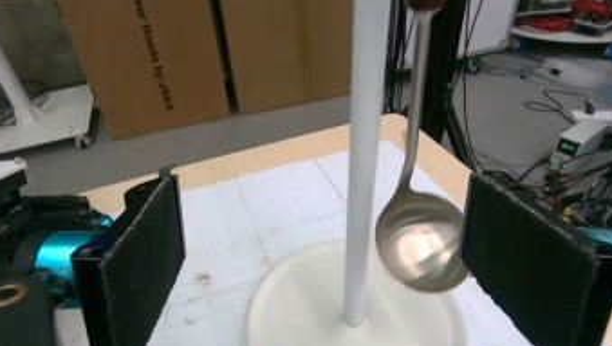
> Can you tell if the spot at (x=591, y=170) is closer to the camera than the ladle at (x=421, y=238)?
No
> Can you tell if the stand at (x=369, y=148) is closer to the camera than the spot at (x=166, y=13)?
Yes
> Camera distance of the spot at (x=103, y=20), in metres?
Approx. 1.680 metres
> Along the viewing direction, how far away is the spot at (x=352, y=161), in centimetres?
Approx. 26.9 centimetres
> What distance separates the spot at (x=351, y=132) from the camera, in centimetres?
Approx. 25.9 centimetres
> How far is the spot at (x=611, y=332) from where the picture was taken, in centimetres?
Approx. 36.6 centimetres
